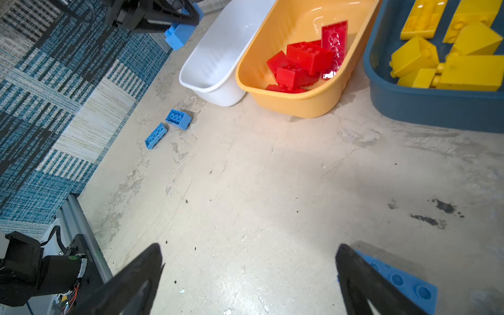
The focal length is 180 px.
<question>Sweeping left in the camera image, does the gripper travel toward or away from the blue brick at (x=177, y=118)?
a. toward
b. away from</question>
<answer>a</answer>
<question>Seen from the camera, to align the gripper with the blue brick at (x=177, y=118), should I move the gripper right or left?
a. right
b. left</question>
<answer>b</answer>
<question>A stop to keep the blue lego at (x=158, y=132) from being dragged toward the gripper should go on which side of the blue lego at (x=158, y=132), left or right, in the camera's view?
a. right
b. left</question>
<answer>a</answer>
